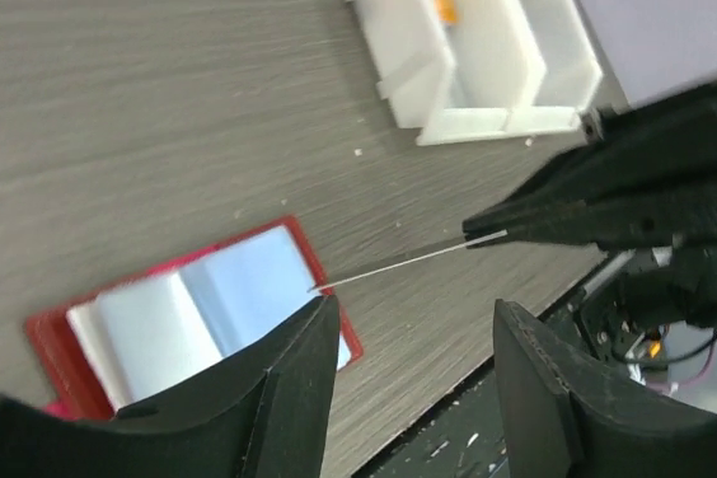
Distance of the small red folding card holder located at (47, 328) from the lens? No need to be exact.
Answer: Its depth is about 10 in.
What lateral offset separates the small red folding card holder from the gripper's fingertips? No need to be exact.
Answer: For the small red folding card holder: 7 in left.
